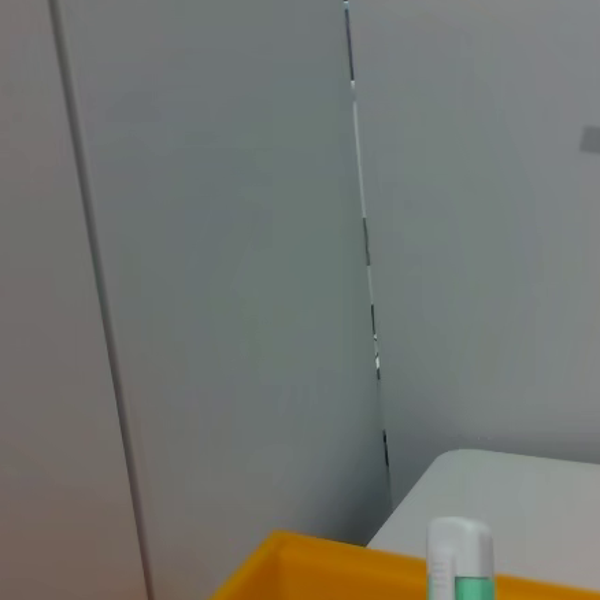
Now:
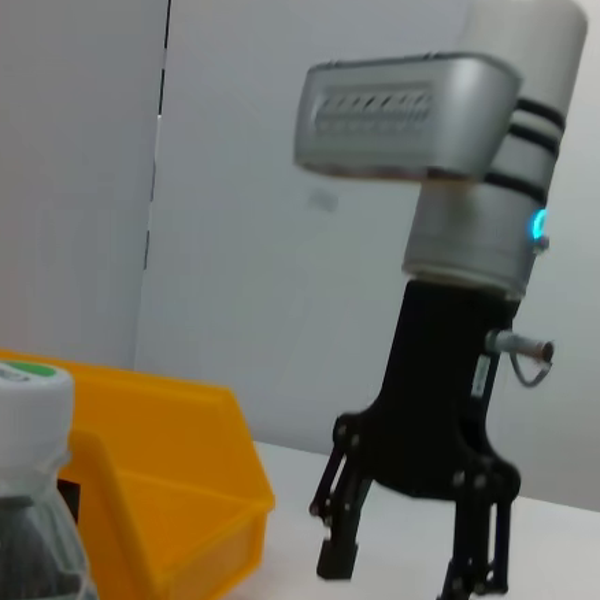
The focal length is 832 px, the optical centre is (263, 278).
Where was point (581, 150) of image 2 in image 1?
out of view
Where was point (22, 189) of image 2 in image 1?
[239, 257]
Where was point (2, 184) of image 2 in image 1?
[218, 266]
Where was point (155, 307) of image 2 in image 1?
[391, 308]
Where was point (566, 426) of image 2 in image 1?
out of view
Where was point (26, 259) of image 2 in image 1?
[260, 338]
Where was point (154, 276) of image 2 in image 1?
[382, 271]
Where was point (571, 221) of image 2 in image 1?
out of view
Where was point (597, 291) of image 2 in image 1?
out of view
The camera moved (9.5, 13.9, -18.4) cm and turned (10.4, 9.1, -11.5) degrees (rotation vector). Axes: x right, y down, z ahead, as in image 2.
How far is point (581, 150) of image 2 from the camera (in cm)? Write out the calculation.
Same point in image 1: out of view, so can't triangulate
Depth by eye ≈ 246.4 cm
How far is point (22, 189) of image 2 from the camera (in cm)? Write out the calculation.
Same point in image 1: (239, 257)
Lens distortion: small
With the camera's turn undone = (239, 257) rotated by (-10.4, -9.1, 11.5) degrees = (94, 391)
Shift in y = 391 - 189 = 202 px
Pixels from centre = 391 - 278 = 113 px
Depth = (focal length × move down - pixels from centre × move ahead) / shift = (832 × 13.9 - 113 × (-18.4)) / 202 = (11564.8 - (-2079.2)) / 202 = 13644 / 202 = 67.5 cm
